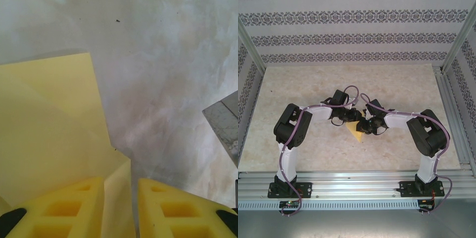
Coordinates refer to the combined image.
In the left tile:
**Relative to the hand, does the paper at pixel (31, 141) fall on the left or right?**
Left

**up/down in my cam frame to face the paper at pixel (31, 141)**
Up

**What's the camera depth reading for the paper at pixel (31, 141)?**
About 8.2 centimeters

